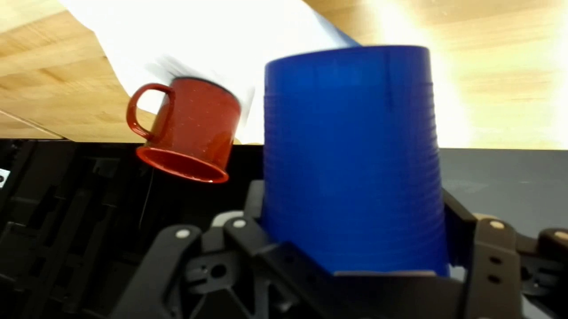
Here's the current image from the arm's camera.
[request] Give the red mug's coordinates in the camera frame, in cm, with axes x right, y down, z forward.
[reply] (-8.7, -1.0, 28.8)
[request] Suppose the camera sits at the origin with axes x right, y down, z forward. Where, in cm, is the ribbed blue cup?
[reply] (2.2, 1.5, 10.6)
